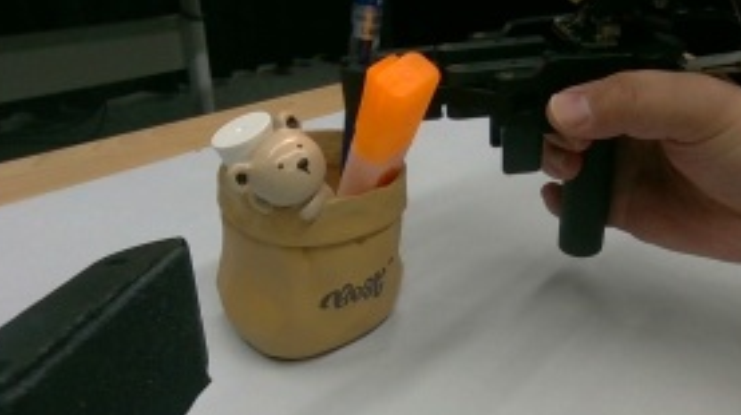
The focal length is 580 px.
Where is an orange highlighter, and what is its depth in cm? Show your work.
Location: (405, 78)
Edges: (356, 114), (413, 138)
Apparent size = √((413 − 356)² + (138 − 114)²) = 62 px
Actual size ≈ 2.2 cm
Depth = focal length × actual size / apparent size = 580 × 2.2 / 62 = 20.6 cm
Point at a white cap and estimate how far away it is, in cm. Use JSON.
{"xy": [239, 135], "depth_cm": 21.6}
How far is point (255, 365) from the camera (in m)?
0.254
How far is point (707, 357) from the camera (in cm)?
28.9
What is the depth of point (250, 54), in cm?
236.4
